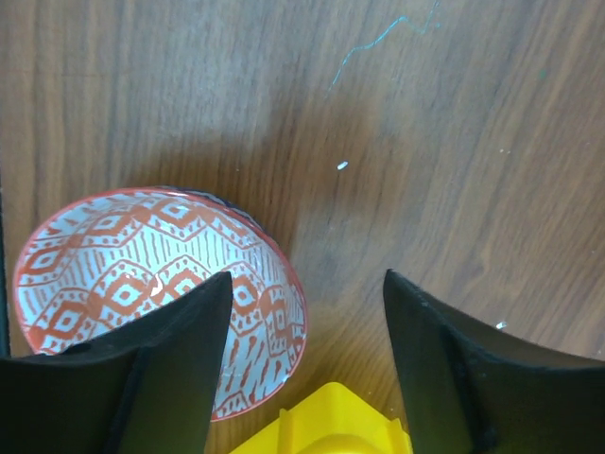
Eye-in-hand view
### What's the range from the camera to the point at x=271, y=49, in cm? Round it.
16 cm

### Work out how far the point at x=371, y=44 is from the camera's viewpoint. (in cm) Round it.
16 cm

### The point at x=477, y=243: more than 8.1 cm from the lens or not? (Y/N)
Y

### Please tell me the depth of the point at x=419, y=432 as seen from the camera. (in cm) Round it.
10 cm

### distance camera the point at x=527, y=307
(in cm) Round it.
22 cm

